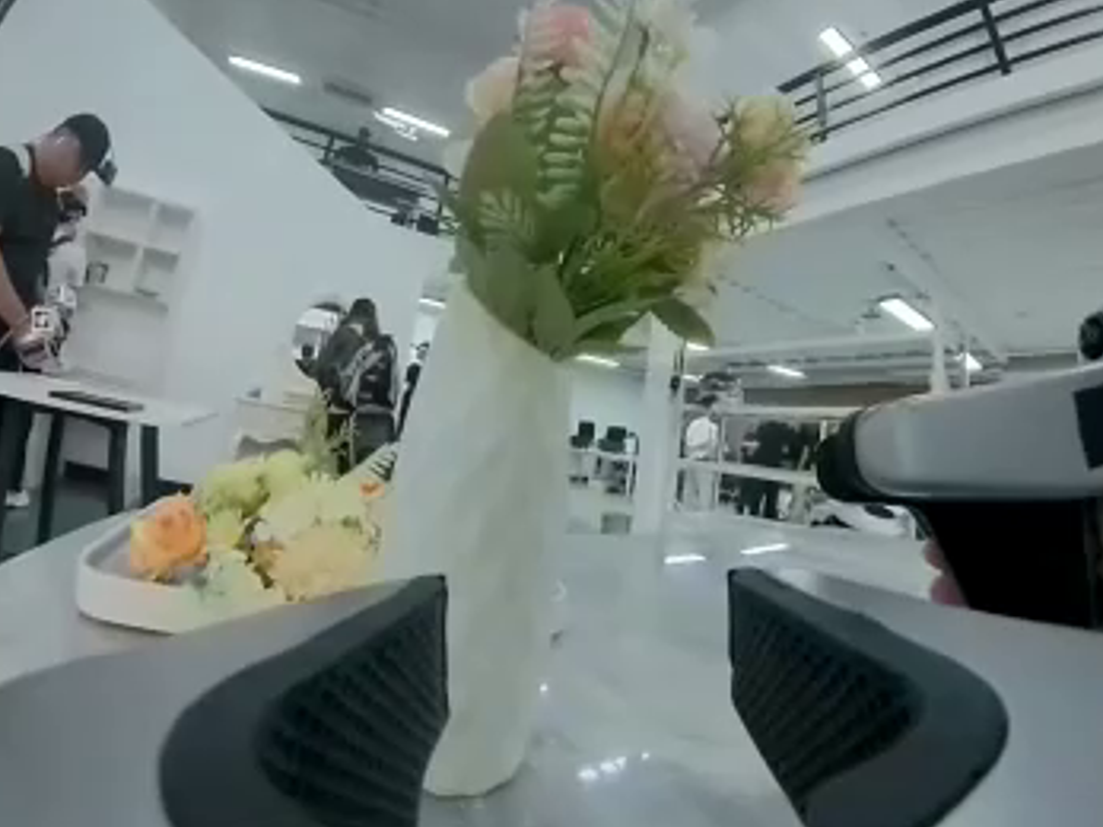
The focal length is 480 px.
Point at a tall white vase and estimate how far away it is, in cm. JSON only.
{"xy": [478, 494], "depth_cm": 15.6}
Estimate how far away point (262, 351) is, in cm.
286.7
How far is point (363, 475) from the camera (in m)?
0.279
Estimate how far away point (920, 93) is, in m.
2.357
